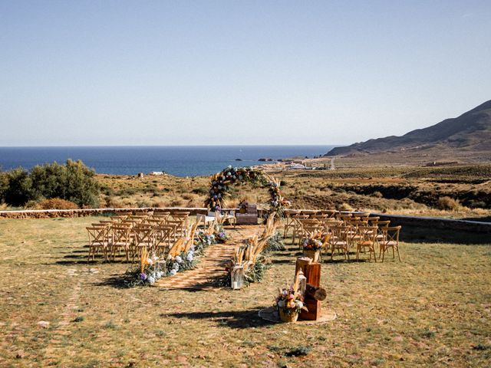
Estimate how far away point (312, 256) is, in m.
10.57
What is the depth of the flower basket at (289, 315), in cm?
729.3
